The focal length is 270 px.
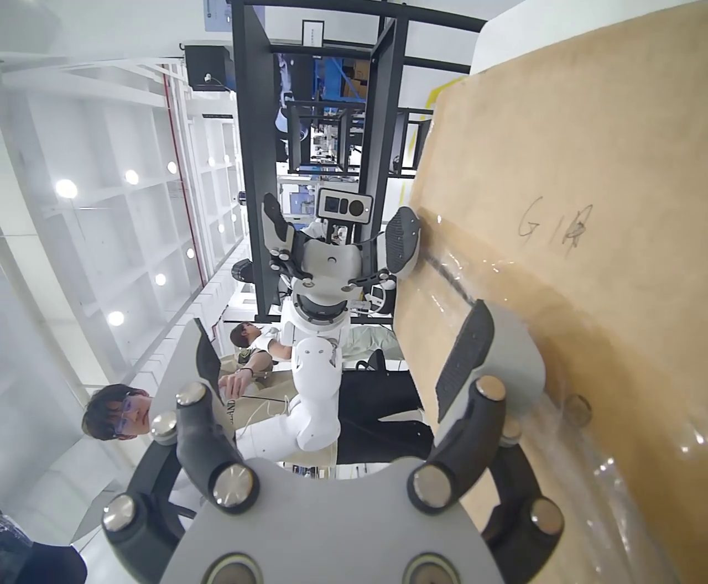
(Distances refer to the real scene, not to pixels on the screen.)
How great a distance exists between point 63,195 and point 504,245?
4.603 m

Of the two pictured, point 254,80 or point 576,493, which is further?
point 254,80

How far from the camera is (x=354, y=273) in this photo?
0.256m

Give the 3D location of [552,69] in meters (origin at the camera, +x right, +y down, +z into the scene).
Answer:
(0.084, -0.093, 0.101)

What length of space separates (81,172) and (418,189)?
4.723 m

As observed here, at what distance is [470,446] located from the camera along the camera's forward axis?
0.204 ft

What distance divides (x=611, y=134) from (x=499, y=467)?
0.368ft

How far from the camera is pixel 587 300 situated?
0.092 meters

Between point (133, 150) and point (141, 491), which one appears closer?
point (141, 491)

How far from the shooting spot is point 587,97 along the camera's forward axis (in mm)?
88

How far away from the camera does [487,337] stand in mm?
80

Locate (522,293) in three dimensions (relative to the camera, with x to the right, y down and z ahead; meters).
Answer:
(0.079, 0.001, 0.122)

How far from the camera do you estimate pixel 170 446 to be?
71 millimetres

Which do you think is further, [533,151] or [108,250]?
[108,250]

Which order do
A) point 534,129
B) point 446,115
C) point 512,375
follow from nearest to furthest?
point 512,375 < point 534,129 < point 446,115

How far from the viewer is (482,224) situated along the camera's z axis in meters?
0.152

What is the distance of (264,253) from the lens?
0.754m

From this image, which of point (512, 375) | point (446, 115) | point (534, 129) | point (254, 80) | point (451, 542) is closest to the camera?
point (451, 542)

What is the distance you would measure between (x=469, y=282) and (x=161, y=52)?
4.140m

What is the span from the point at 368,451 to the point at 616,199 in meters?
1.003

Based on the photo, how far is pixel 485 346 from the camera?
0.078m

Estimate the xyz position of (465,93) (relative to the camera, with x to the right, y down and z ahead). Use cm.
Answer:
(7.5, -13.1, 16.8)

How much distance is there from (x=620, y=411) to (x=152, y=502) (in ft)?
0.446
